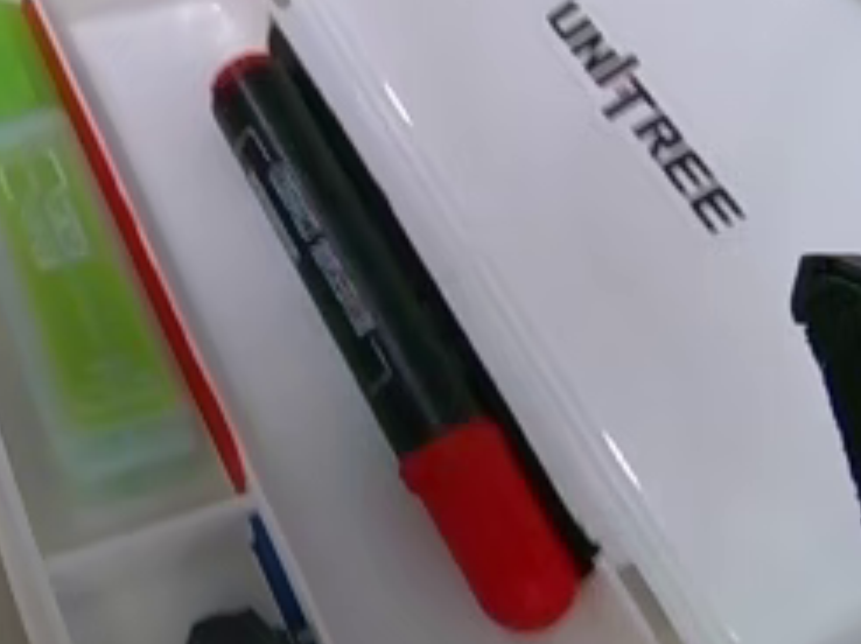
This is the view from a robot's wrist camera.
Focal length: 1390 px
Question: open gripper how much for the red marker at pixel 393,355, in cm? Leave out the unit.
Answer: 1.5

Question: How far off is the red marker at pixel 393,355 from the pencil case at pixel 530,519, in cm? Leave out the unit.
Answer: 3.6

